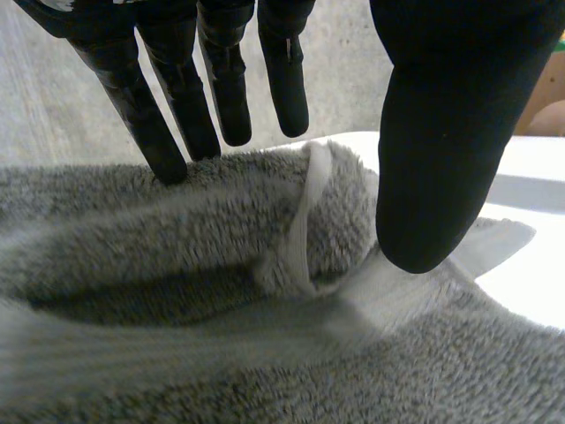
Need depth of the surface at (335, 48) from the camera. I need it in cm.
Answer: 79.5 cm
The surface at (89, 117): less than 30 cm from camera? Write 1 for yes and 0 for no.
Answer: 0
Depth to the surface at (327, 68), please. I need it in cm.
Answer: 79.3 cm
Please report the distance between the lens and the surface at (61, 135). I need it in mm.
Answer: 509 mm
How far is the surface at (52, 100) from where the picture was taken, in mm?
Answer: 494 mm
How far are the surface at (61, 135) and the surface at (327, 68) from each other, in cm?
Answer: 56.1 cm
